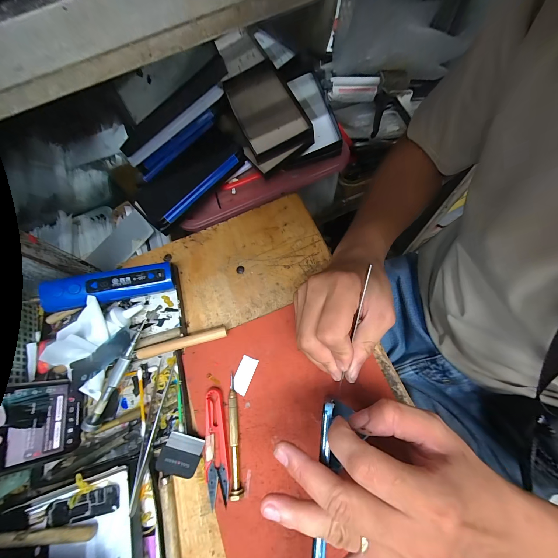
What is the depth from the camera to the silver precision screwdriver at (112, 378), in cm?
25.5
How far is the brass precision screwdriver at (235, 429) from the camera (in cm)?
24.4
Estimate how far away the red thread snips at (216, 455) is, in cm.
24.2
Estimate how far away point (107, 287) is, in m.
0.262
